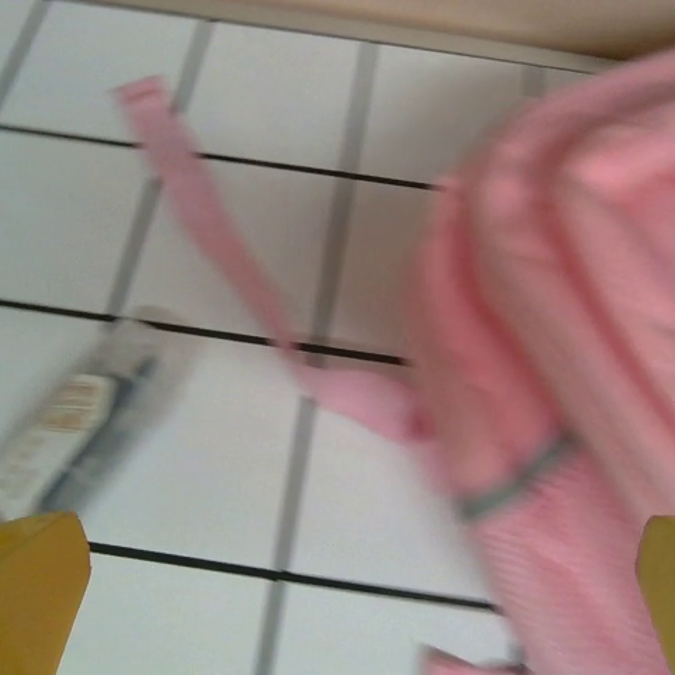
Q: If the little tube @ <69, 429> were stacked directly on top of the thin pink strap @ <211, 232>, which way would the little tube @ <69, 429> have to shift sideways in the image: right or left? Return JSON.
A: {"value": "right"}
Q: With the origin at the little tube @ <69, 429> and x increasing to the left in the image, is the thin pink strap @ <211, 232>'s x coordinate negative or positive? Return JSON.
A: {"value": "negative"}
